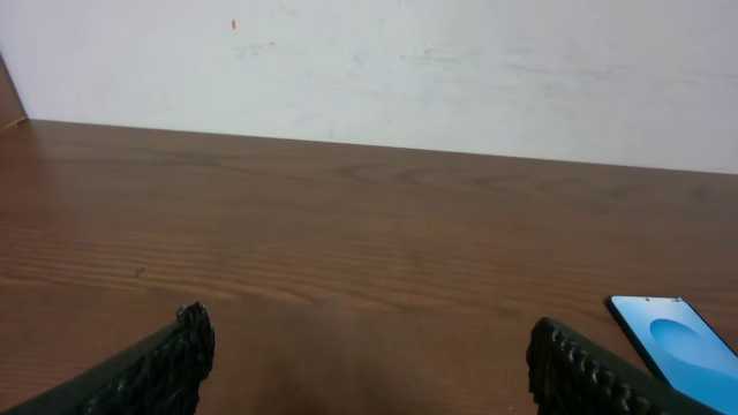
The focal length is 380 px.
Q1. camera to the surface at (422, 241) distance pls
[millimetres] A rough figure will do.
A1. 409 mm

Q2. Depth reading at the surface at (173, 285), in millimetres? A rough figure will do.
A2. 328 mm

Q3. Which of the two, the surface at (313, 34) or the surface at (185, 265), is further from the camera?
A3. The surface at (313, 34)

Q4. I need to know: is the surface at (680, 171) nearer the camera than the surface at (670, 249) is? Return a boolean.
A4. False

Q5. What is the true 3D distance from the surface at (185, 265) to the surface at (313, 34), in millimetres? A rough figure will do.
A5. 362 mm

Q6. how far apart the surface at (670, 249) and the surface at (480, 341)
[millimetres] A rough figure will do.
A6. 295 mm

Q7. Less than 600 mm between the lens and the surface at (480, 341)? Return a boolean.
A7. True

